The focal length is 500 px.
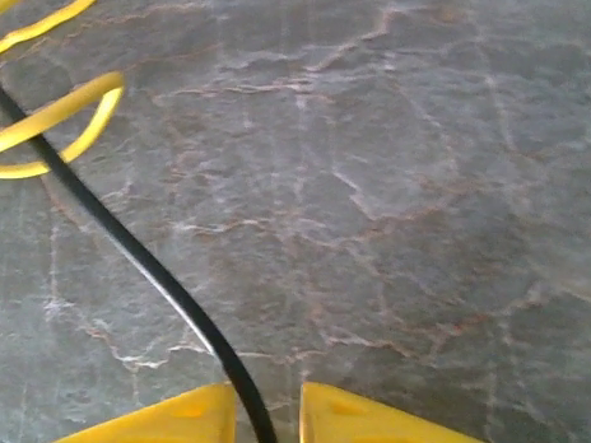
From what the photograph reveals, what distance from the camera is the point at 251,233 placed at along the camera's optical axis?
10.3 cm

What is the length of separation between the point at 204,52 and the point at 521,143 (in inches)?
2.69

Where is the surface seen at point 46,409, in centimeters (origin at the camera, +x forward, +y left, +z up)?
(11.3, 5.8, -4.4)

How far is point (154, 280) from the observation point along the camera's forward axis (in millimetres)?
108

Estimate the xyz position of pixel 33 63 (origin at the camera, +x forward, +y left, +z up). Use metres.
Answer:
(0.126, 0.069, 0.042)

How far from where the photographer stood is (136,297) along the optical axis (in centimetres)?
10.9

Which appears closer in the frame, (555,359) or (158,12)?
(555,359)

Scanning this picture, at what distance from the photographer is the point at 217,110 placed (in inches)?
4.26

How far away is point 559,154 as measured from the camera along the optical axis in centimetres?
8.8

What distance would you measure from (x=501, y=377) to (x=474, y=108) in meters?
0.048

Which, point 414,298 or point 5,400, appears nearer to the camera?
point 414,298

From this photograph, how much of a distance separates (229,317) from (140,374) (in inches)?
0.98

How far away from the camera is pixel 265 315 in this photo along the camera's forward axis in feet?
0.328

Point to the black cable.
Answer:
[111,217]

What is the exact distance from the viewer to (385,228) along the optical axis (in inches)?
3.74

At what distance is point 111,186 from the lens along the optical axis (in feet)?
0.375

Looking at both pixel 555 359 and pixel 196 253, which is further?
pixel 196 253
